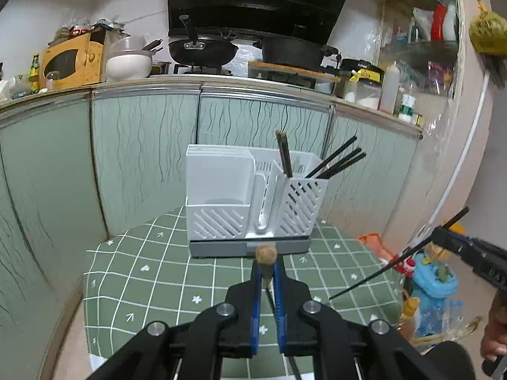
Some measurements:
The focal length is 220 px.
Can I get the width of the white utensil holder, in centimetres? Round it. Probably around 17 centimetres.
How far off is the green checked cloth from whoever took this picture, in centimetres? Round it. Around 32 centimetres.
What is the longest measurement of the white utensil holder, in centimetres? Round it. 24 centimetres.
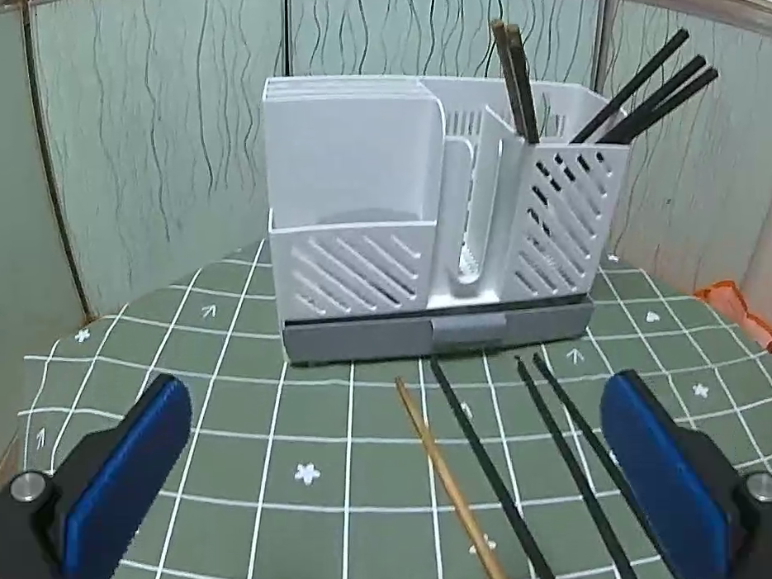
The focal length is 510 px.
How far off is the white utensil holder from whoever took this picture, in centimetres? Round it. Around 32 centimetres.
